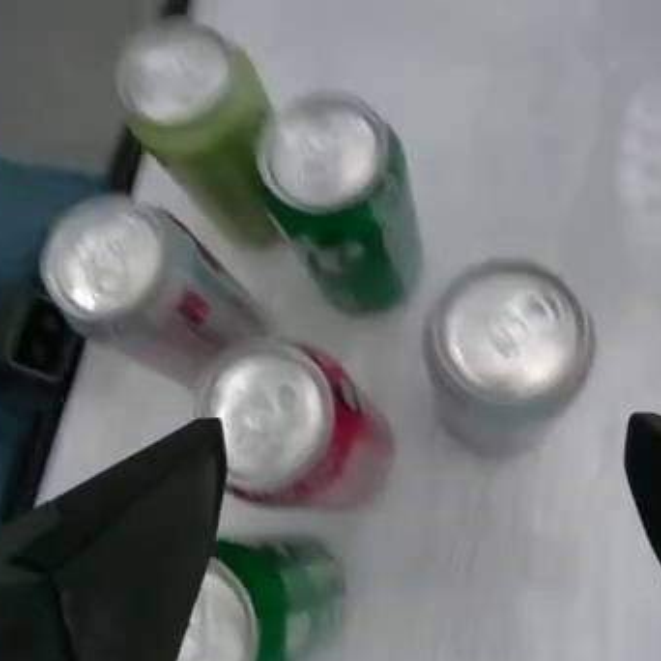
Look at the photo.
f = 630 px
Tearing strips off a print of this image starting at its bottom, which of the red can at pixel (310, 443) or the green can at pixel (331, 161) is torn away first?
the red can

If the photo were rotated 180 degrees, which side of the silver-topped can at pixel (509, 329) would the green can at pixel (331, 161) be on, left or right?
right

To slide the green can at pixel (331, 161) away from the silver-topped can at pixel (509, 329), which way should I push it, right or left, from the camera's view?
left

